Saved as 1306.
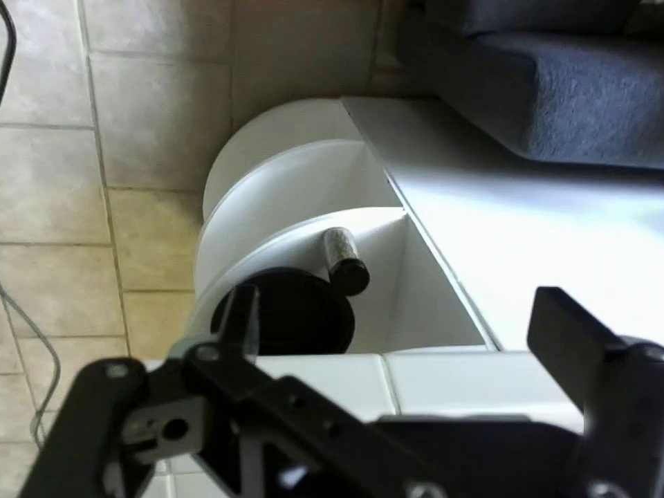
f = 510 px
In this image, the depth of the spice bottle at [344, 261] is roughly twenty-two inches.
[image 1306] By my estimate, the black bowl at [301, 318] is twenty-seven inches from the camera.
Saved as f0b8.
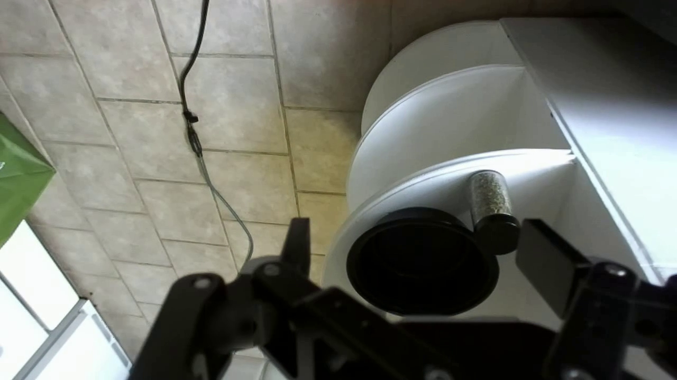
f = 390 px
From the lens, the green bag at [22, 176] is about fifty-four inches away.
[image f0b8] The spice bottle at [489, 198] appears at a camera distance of fifteen inches.
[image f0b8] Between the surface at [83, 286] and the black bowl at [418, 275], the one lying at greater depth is the surface at [83, 286].
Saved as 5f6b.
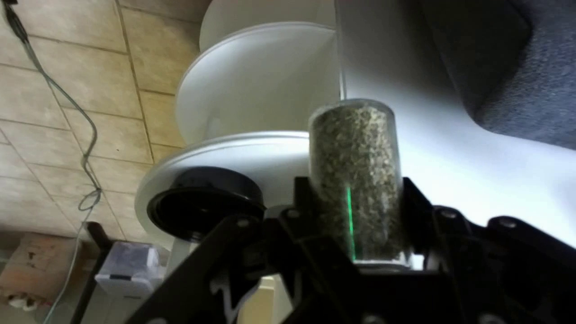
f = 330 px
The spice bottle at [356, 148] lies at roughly six inches from the camera.
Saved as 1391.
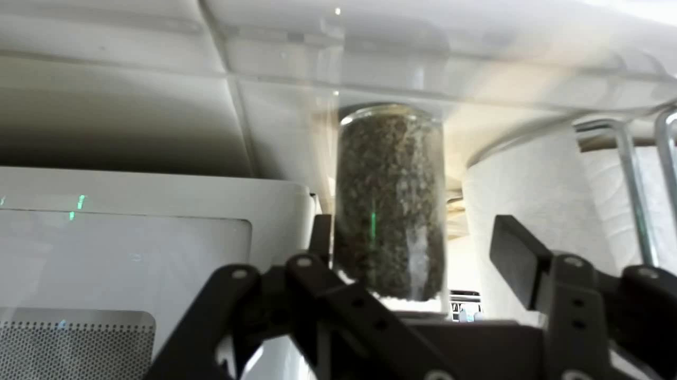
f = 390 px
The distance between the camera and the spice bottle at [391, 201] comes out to six inches.
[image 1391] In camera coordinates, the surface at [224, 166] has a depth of eight inches.
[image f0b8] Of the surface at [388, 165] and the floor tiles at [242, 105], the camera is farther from the floor tiles at [242, 105].
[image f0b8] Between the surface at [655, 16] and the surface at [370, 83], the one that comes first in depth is the surface at [655, 16].
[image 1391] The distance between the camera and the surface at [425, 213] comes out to six inches.
